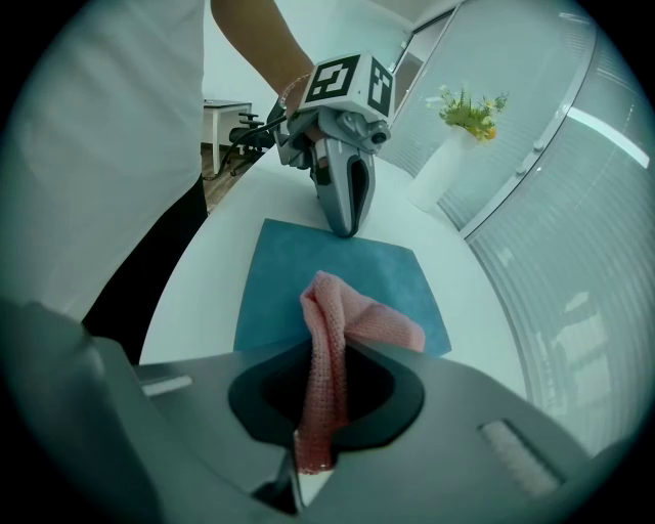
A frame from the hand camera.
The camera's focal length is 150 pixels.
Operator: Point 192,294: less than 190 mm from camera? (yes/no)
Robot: yes
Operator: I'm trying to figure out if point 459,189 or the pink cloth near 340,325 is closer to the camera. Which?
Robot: the pink cloth near 340,325
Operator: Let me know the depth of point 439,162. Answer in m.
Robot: 0.308 m
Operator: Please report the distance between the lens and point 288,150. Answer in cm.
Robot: 18.0 cm
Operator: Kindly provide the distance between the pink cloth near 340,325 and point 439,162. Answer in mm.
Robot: 444 mm
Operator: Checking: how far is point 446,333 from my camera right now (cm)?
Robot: 14.3 cm
